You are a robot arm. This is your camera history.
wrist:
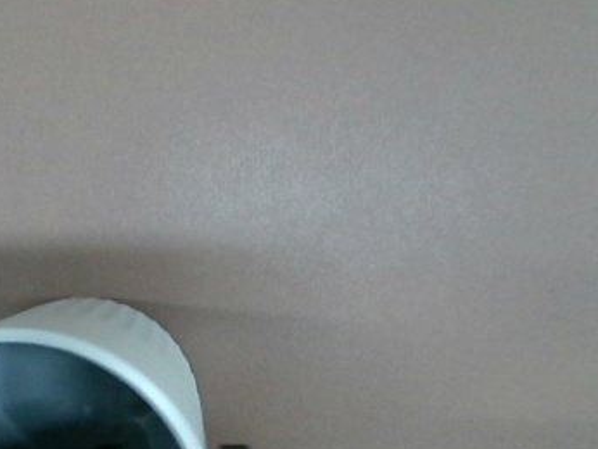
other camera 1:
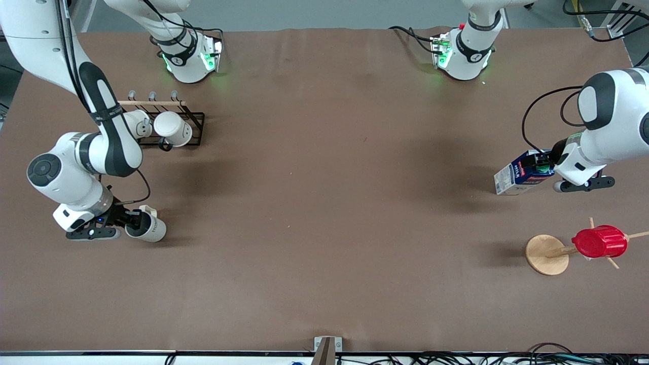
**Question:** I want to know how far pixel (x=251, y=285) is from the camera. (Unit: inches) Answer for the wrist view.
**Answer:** 9

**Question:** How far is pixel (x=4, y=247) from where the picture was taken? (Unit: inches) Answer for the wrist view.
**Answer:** 8

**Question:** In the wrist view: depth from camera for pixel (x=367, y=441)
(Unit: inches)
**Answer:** 9

